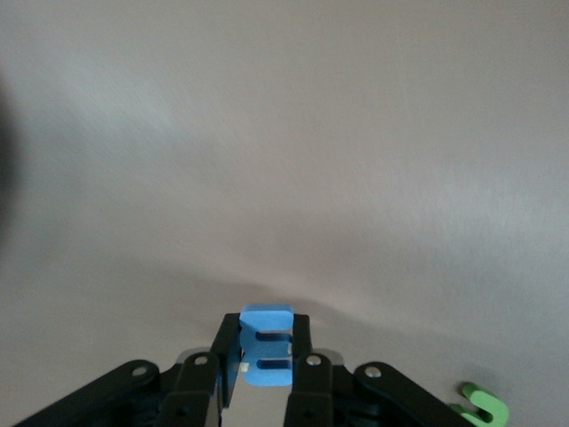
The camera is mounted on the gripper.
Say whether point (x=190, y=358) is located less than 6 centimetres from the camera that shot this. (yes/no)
No
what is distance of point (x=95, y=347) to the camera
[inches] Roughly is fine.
7
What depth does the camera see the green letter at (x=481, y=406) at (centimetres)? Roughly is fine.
18
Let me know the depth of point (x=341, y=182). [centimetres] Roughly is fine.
18
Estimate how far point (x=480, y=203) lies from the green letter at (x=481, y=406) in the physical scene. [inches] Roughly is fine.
4
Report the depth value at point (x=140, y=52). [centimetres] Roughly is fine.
17
